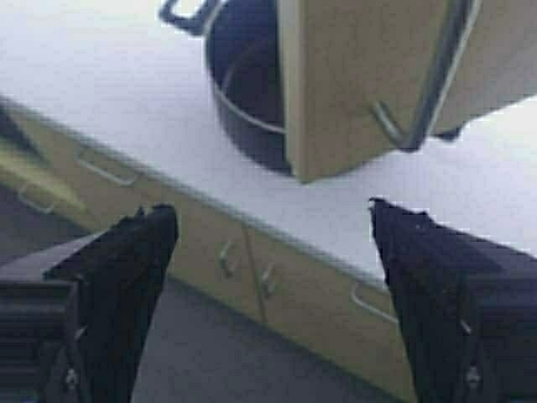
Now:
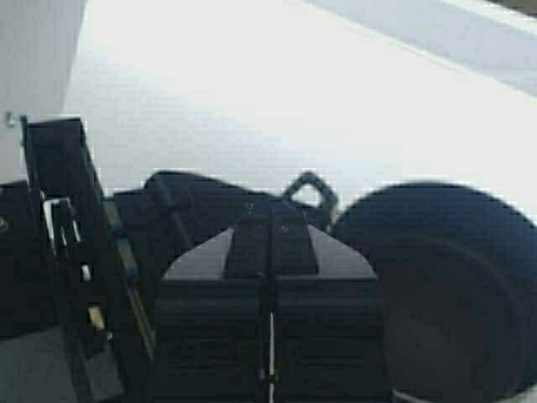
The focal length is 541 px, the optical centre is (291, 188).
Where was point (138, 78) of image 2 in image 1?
out of view
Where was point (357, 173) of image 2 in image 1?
out of view
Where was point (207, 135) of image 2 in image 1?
out of view
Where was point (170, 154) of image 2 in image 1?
out of view
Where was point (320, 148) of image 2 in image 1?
out of view
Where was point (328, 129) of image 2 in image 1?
out of view
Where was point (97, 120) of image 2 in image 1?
out of view
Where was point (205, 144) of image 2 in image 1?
out of view
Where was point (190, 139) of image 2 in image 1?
out of view
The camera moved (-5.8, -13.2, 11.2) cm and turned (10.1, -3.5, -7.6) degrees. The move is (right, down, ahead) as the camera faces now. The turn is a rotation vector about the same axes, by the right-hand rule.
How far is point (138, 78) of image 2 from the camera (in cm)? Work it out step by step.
Same point in image 1: out of view, so can't triangulate
Estimated depth ≈ 73.9 cm
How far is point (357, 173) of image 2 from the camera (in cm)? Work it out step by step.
Same point in image 1: out of view, so can't triangulate
Estimated depth ≈ 64.5 cm
